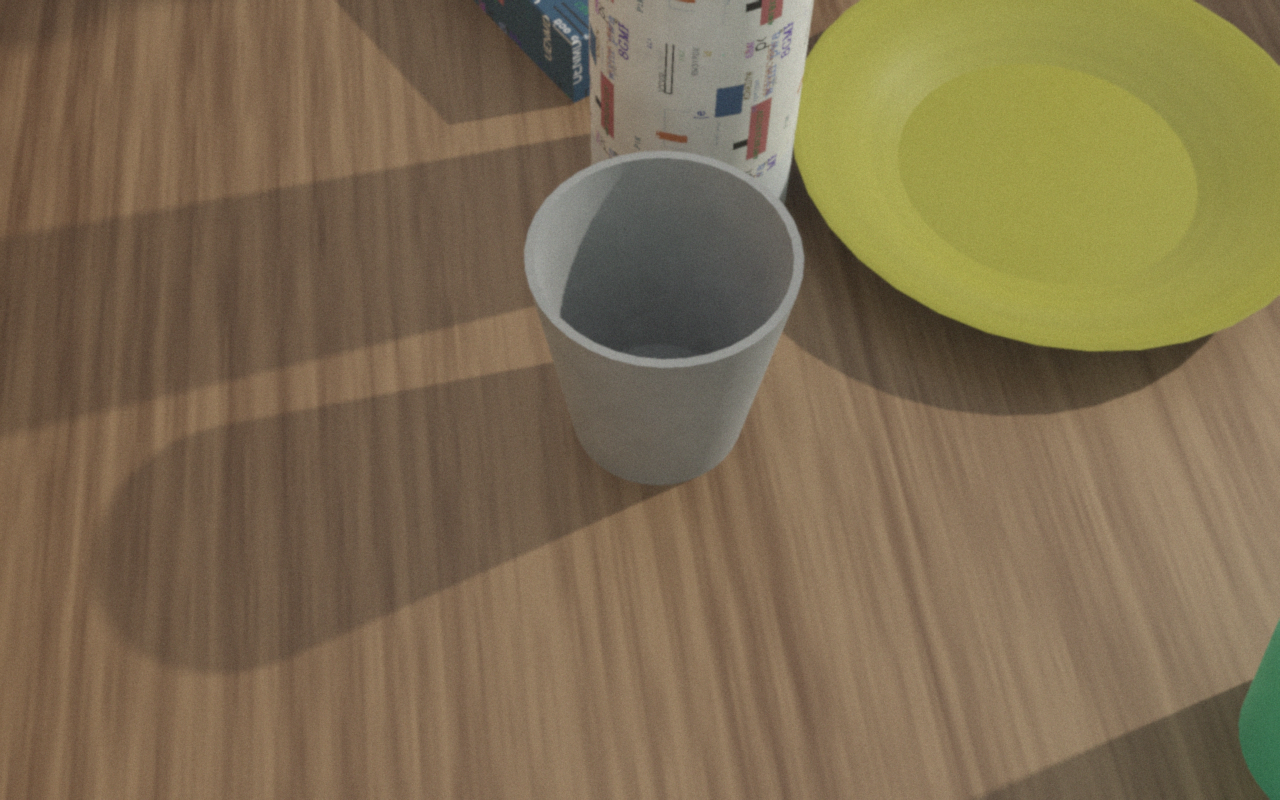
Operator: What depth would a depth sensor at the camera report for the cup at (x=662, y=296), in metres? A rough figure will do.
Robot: Approximately 0.54 metres.
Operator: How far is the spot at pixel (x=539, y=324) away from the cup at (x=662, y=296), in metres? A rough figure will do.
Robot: Straight line: 0.05 metres.
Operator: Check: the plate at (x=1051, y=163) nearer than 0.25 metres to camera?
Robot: no
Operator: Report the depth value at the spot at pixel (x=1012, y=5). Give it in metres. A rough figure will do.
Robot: That's 0.64 metres.
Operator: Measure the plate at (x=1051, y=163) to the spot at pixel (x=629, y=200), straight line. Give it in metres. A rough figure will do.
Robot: 0.20 metres or so.
